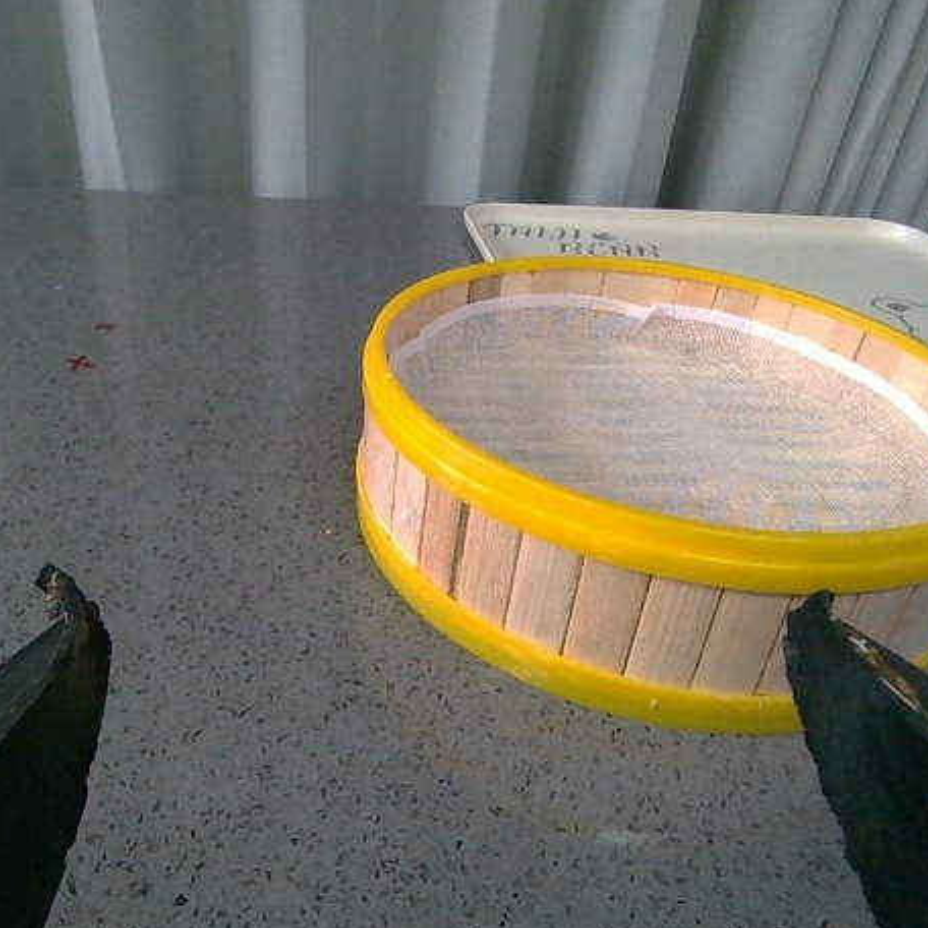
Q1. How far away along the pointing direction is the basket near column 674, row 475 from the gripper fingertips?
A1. 17.7 cm

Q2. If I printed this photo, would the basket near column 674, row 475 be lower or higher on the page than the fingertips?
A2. Higher

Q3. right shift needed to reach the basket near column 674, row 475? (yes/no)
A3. Yes

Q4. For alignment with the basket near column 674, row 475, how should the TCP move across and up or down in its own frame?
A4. Right by 10.4 cm, down by 8.3 cm

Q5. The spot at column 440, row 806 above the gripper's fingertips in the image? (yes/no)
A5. No

